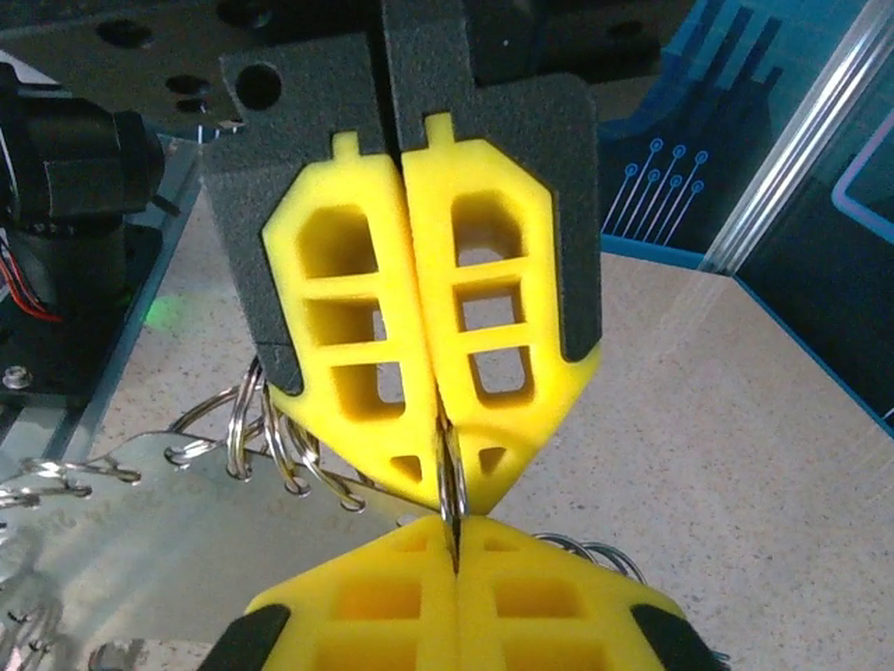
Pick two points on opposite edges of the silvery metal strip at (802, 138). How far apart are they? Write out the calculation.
Physical size ≈ 5.6 cm
Edge pixels: (785, 127), (821, 151)
Size in the image = sqrt((821 - 785)^2 + (151 - 127)^2) = 43 px
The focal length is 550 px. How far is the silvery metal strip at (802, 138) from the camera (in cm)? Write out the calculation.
Distance from the camera = focal length * physical size / size in the image = 550 * 5.6 / 43 = 71.6 cm
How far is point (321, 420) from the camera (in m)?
0.086
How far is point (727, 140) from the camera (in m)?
0.734
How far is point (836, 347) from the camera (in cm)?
67.2
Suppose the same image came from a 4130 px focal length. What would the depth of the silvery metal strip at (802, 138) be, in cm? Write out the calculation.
Distance from the camera = focal length * physical size / size in the image = 4130 * 5.6 / 43 = 537.9 cm
